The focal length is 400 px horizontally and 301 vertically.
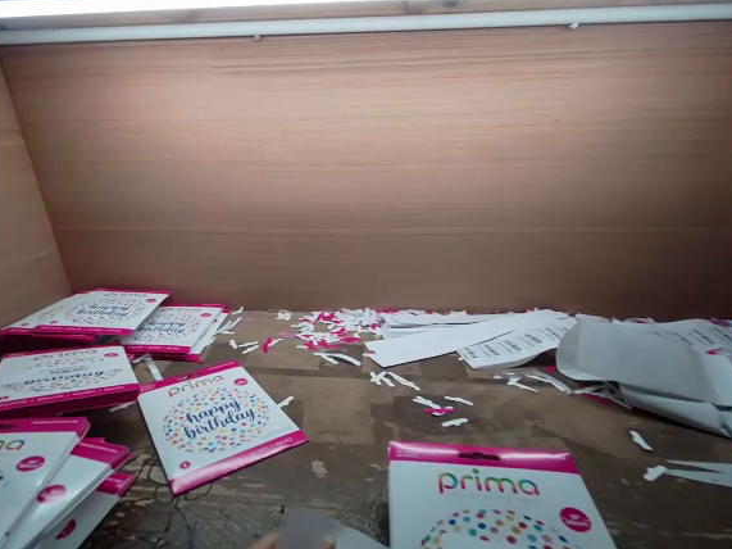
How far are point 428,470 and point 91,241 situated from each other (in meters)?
0.689

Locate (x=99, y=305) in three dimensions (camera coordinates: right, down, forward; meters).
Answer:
(-0.437, 0.069, 0.603)

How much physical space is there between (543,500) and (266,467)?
23.3 centimetres

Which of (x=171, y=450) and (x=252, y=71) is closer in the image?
(x=171, y=450)

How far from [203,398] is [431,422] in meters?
0.267

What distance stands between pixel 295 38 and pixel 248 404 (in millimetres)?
630

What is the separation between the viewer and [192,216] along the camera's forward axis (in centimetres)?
65.0

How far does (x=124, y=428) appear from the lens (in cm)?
41.2

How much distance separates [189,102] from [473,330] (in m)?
0.640

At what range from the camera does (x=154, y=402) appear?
447 millimetres

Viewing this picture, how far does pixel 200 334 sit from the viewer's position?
0.614m

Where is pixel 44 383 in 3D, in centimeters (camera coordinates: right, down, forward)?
(-34.2, 15.4, 38.3)

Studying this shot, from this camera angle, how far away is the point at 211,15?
480 millimetres

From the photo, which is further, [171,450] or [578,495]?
[171,450]

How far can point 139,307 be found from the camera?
607mm

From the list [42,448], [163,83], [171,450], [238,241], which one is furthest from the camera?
[238,241]

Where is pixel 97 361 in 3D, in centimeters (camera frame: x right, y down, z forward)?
(-33.8, 14.6, 46.3)

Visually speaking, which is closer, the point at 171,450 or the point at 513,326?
the point at 171,450

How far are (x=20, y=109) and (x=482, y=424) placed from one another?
2.796 feet

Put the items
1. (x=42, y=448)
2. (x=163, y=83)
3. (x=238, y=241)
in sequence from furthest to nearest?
1. (x=238, y=241)
2. (x=163, y=83)
3. (x=42, y=448)

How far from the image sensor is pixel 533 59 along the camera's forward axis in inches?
22.24

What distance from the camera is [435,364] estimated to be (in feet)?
1.937

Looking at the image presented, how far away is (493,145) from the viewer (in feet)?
2.044
